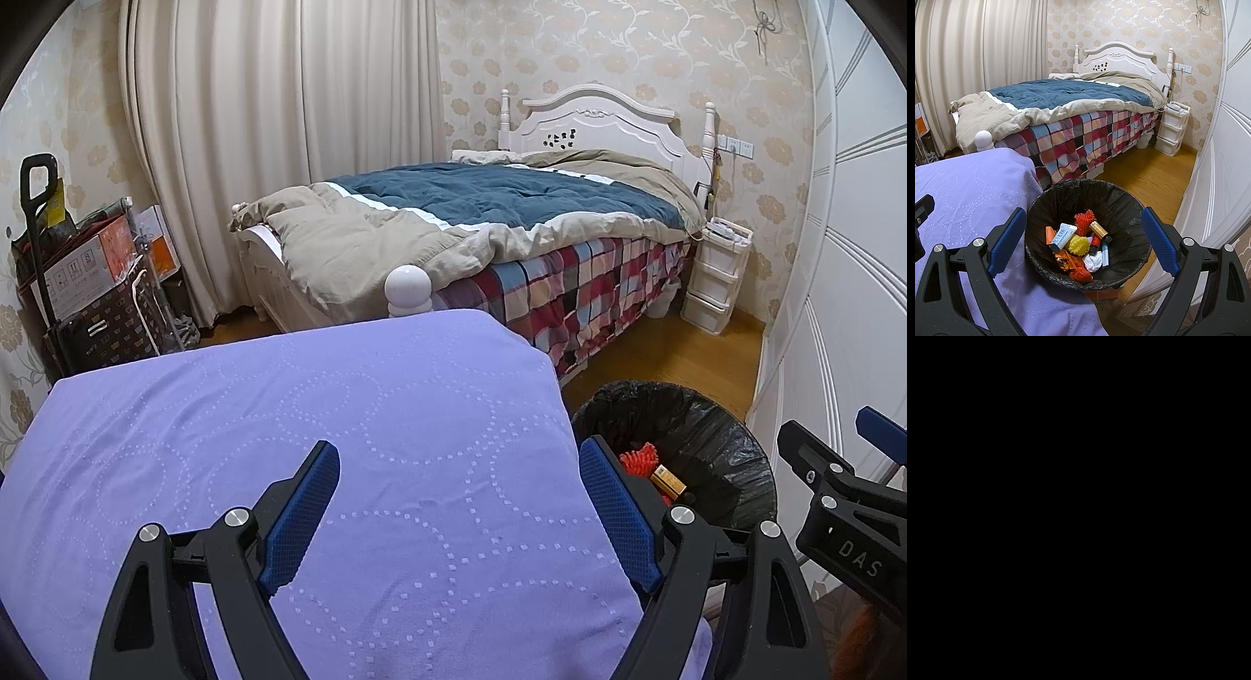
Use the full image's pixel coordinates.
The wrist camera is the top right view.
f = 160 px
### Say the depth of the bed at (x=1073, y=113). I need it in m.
Around 0.696 metres.

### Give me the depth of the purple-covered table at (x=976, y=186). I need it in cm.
I'd say 27.1 centimetres.

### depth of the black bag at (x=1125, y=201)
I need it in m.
About 0.372 metres.

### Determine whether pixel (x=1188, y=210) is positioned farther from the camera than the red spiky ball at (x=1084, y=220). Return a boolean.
true

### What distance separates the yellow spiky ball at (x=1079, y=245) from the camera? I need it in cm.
I'd say 33.3 centimetres.

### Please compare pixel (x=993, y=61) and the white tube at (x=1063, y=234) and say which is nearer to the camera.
The white tube at (x=1063, y=234), I think.

